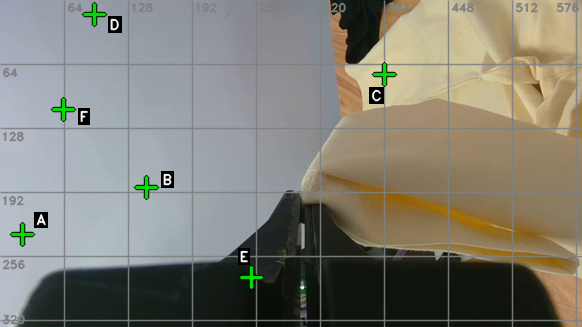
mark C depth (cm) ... 55.5
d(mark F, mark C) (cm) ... 62.4
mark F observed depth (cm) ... 71.6
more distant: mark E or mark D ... mark D
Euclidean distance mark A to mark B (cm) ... 28.0
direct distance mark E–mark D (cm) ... 77.3
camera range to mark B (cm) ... 83.9
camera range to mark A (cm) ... 80.9
